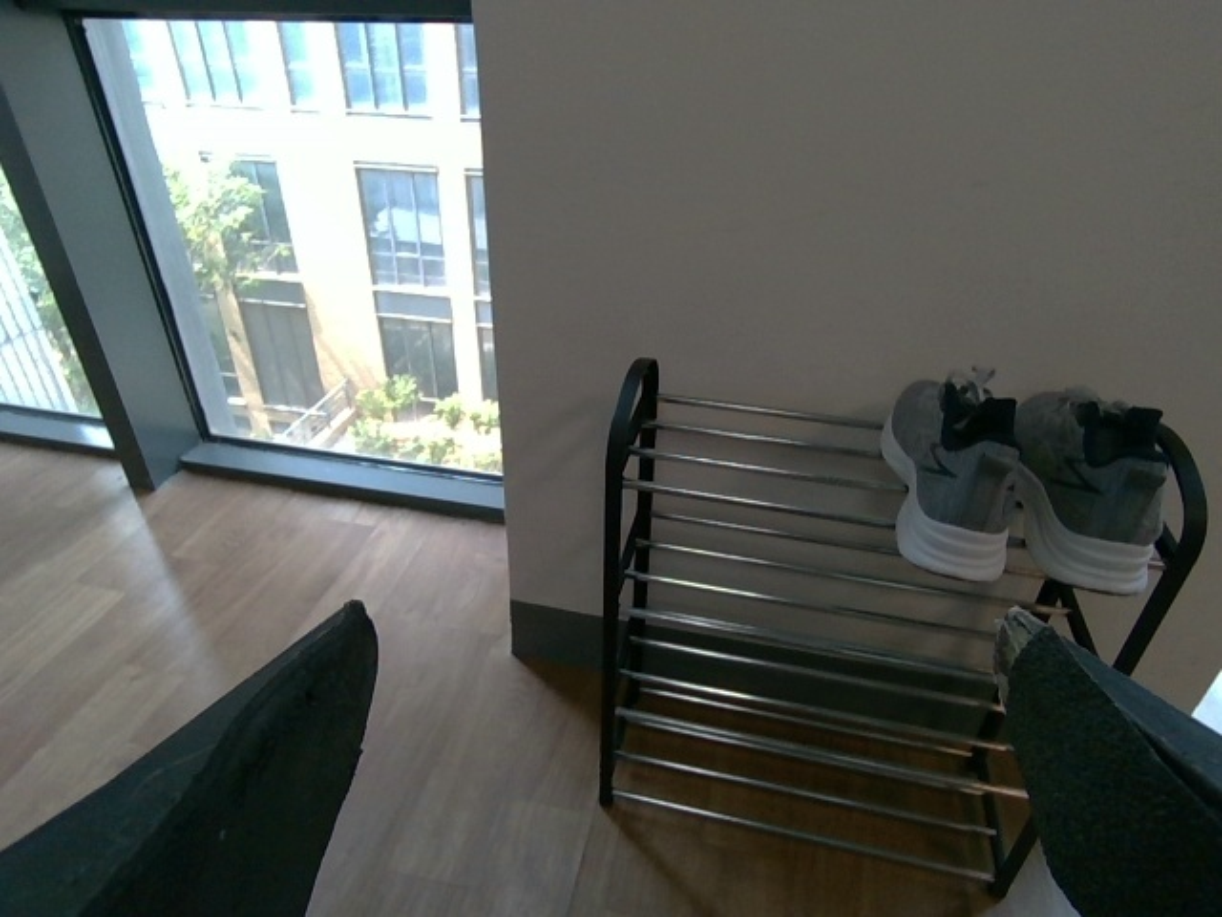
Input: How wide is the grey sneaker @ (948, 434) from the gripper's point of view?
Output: A gripper closing on the grey sneaker @ (948, 434) needs an opening of about 0.088 m.
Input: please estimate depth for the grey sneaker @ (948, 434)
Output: In camera coordinates, the grey sneaker @ (948, 434) has a depth of 0.569 m.
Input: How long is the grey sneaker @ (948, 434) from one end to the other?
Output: At its longest, the grey sneaker @ (948, 434) measures roughly 0.154 m.
